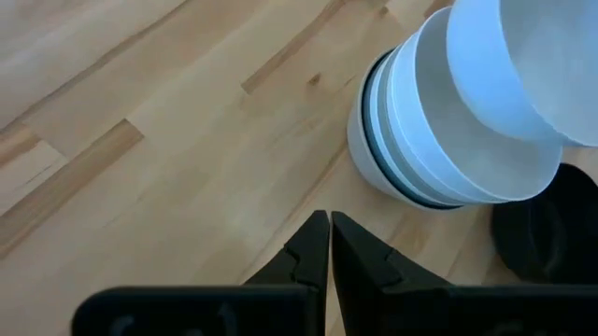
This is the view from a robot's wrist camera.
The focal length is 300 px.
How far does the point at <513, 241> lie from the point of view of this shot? 13 in
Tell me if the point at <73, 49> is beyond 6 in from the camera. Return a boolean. true
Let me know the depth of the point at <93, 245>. 9 in
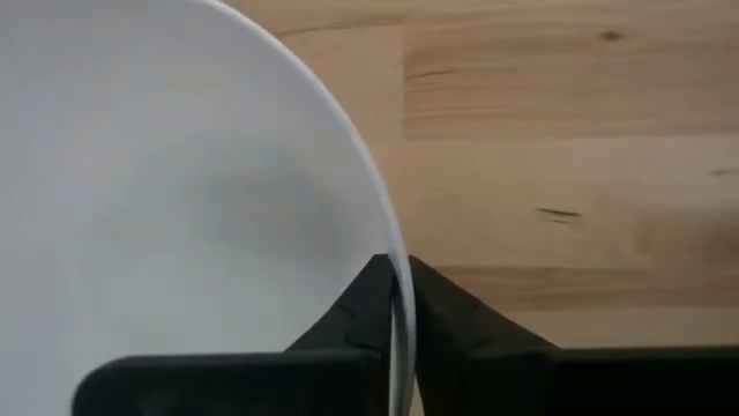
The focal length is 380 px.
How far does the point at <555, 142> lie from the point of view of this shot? 5 in
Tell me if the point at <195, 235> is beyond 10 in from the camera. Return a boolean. false
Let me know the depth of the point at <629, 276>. 5 in
